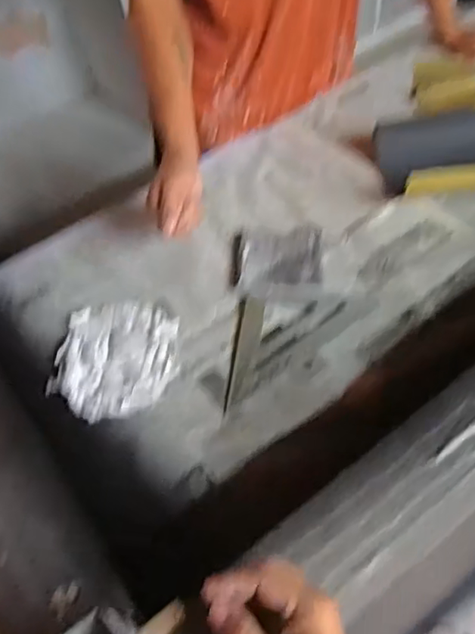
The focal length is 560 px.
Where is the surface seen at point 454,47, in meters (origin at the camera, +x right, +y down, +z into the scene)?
(0.401, -0.496, 1.049)

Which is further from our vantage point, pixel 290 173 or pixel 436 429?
pixel 290 173

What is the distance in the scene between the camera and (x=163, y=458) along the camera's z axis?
63.6 centimetres

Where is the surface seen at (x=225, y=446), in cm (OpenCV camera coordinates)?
(-1.4, 14.9, 63.6)

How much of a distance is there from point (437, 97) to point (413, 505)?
75.1 cm

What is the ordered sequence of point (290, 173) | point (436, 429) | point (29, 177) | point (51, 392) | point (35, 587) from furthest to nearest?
point (29, 177) → point (290, 173) → point (51, 392) → point (436, 429) → point (35, 587)

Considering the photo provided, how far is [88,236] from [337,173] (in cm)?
40.0

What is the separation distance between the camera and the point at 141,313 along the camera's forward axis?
0.762 meters

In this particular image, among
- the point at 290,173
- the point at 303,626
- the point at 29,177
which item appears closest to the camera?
the point at 303,626

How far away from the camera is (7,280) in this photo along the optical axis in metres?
0.821

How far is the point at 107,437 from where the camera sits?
2.143ft

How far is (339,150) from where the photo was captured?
37.22 inches

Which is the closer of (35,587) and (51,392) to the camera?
(35,587)

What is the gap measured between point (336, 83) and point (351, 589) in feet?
2.925

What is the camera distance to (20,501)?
508 millimetres

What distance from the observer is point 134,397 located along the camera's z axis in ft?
2.239

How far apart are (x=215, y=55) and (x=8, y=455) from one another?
2.126 feet

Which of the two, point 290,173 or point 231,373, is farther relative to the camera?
point 290,173

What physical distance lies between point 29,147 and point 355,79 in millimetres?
1432

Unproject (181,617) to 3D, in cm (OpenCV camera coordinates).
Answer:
(-4.5, 23.9, 43.6)

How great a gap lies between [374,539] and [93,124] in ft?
6.673

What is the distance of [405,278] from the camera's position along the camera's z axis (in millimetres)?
749

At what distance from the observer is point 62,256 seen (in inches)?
33.05
